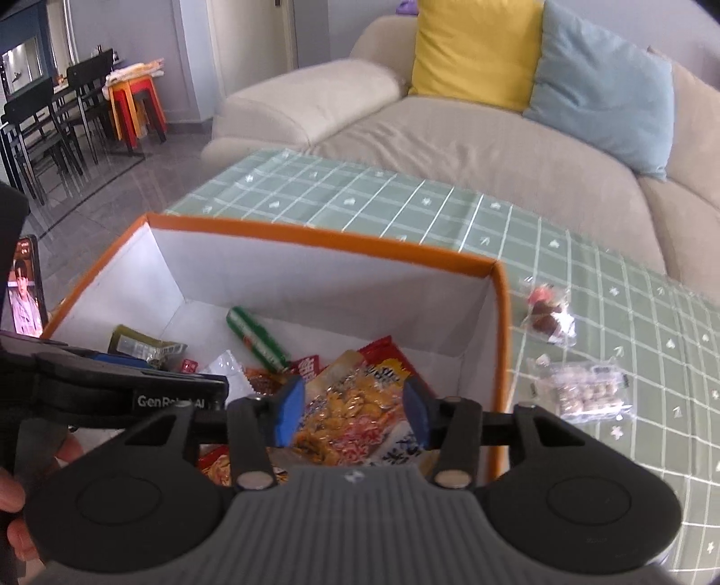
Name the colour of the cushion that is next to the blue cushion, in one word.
Yellow
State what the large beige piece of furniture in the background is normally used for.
It is a sofa, normally used for sitting or relaxing on.
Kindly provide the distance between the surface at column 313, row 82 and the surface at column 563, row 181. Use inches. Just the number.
25.2
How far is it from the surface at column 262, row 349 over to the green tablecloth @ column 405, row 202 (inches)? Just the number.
11.5
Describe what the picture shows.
A black gripper is held over an orange-rimmed white box of packaged items on a patterned green tablecloth, with a beige sofa and cushions behind it.
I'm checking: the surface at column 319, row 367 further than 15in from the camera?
no
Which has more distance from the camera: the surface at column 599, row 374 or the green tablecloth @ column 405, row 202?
green tablecloth @ column 405, row 202
